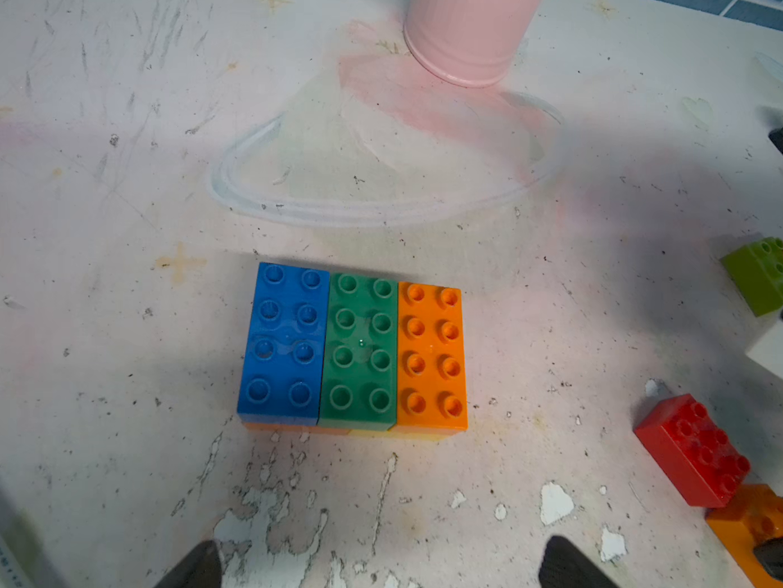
If the gripper's shell got scuffed by the blue brick at (x=283, y=342), which side, right or left in the camera's view, would the scuff most likely be on? left
In a copy of this image mirrored left-to-right, is the orange brick at (x=432, y=355) to the left or right of the blue brick at (x=283, y=342)? left
